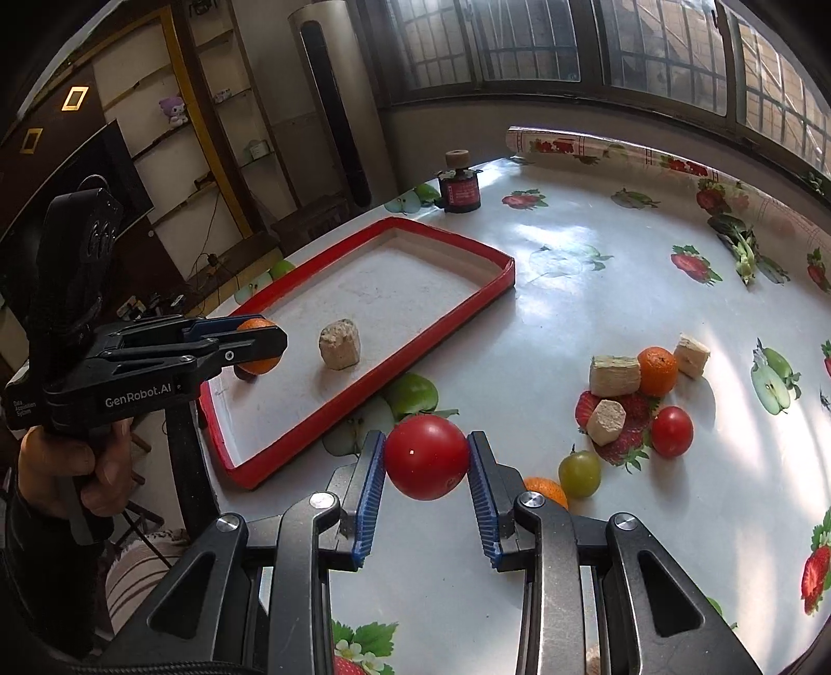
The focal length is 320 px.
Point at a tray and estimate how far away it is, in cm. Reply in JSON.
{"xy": [364, 387], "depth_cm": 22.1}
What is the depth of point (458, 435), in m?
0.113
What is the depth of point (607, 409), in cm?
17.8
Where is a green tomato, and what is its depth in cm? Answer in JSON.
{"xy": [579, 473], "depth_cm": 15.5}
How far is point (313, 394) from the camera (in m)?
0.253
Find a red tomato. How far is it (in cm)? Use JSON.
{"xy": [427, 457], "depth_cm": 10.5}
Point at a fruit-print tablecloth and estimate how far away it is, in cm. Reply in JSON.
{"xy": [624, 151], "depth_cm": 37.5}
